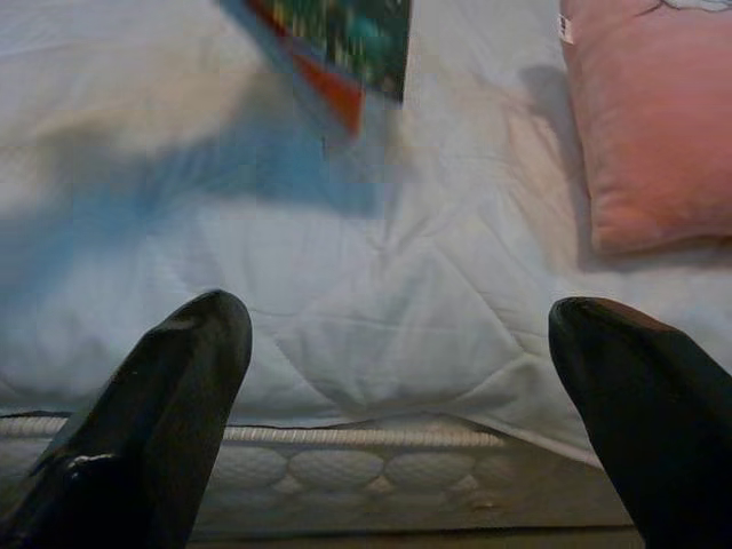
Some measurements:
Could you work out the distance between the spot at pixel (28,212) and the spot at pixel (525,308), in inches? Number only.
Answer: 12.6
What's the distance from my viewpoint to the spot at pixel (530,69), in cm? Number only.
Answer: 51.0
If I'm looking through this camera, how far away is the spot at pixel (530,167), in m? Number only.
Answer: 0.386
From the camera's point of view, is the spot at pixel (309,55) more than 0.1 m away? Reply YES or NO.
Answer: YES
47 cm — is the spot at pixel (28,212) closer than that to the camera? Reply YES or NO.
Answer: YES
